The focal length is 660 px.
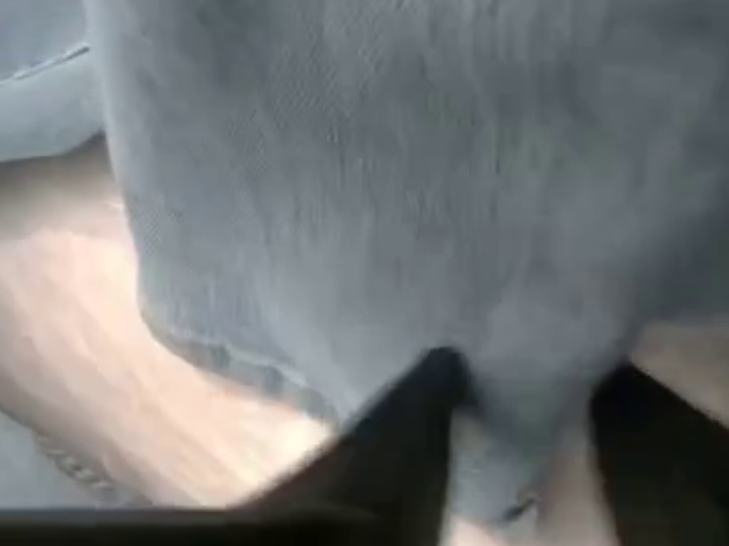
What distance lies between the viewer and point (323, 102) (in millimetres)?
115

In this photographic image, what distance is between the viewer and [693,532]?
2.38 inches

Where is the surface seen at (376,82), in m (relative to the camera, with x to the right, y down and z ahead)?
(0.002, -0.031, 0.107)

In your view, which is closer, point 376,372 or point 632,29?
point 632,29

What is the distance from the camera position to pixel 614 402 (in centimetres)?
8.3

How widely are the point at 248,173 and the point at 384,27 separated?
0.155ft

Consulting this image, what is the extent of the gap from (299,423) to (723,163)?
0.138 meters

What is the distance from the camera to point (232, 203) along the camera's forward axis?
5.63 inches

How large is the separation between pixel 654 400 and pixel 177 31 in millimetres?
100

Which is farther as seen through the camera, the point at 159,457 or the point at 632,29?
the point at 159,457

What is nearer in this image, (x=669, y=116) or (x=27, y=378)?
(x=669, y=116)

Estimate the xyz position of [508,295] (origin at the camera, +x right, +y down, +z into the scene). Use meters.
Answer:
(0.024, 0.004, 0.109)

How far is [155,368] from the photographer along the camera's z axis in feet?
0.733

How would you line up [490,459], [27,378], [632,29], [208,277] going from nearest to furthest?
[632,29]
[490,459]
[208,277]
[27,378]

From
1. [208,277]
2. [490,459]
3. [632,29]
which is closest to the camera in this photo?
[632,29]

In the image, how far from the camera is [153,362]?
225 millimetres

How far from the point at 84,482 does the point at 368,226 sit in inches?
5.34

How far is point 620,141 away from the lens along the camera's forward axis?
0.291 ft

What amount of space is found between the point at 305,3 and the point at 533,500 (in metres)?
0.113

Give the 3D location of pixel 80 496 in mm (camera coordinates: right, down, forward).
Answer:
(-79, 63, 198)

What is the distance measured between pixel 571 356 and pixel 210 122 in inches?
3.21

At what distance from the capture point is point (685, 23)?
0.253 ft

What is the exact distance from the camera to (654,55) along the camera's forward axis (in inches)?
3.19
